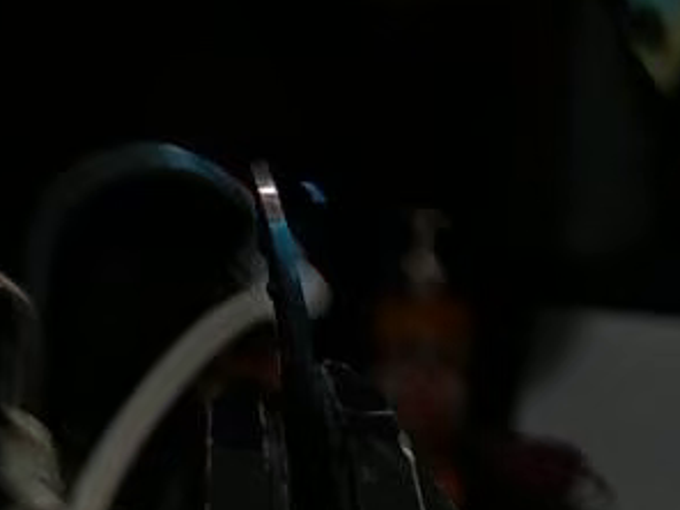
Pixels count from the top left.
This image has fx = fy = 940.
[request] Depth estimate for pixel <341, 375>, please. Round it.
[reply] 10 cm
[request] Depth estimate for pixel <198, 488>, please. Round it.
[reply] 9 cm
[request] Depth estimate for pixel <609, 497>, please. Round it.
[reply] 89 cm
[request] Depth estimate for pixel <403, 400>, please. Round it.
[reply] 80 cm
[request] Depth estimate for pixel <442, 508>, please. Round it.
[reply] 8 cm
[request] Depth estimate for pixel <366, 389>, please. Round it.
[reply] 10 cm
[request] What's the straight distance from pixel <403, 400> over to pixel <366, 389>? Round it.
[reply] 72 cm
